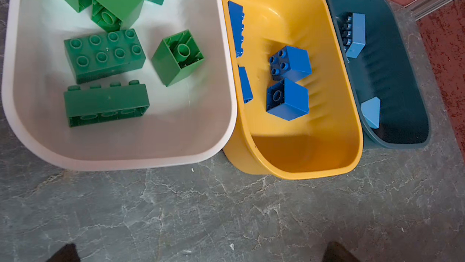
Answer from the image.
Question: Scanning sideways across the image, starting from which edge, left or right, would the yellow tub at (308, 156) turn up sooner?
Answer: Right

Question: Which way must the camera pan, right or left, for the yellow tub at (308, 156) to arrive at the middle of the frame?
Answer: Right

